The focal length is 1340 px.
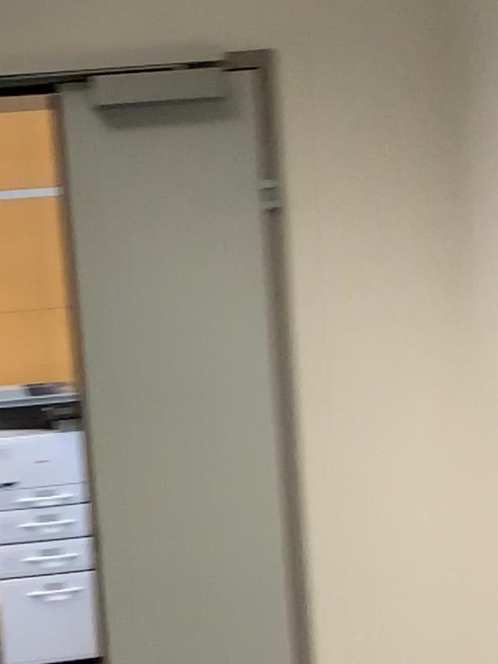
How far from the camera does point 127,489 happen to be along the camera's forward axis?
290cm

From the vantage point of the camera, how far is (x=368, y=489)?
3018 millimetres

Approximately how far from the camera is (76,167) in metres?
2.87

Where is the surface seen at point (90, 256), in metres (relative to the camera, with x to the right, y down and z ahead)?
(-0.34, -0.16, 2.88)

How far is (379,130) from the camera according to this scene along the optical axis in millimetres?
3017

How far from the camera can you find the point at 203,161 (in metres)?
2.92

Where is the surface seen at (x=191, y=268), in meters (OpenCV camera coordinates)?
(-0.13, -0.13, 2.92)

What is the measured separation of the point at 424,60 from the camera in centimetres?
302

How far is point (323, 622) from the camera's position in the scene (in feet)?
9.83

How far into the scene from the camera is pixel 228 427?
2.94m

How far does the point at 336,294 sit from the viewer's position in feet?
9.84
